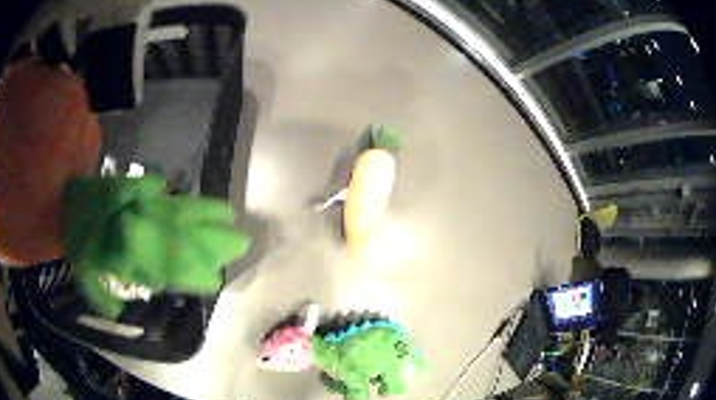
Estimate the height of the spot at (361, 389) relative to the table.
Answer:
Roughly 6.6 cm
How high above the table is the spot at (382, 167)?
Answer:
Roughly 5.7 cm
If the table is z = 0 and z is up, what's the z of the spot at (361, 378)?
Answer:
Roughly 6.7 cm
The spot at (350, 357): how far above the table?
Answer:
Roughly 5.8 cm
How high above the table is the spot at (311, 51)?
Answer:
Roughly 0.0 cm
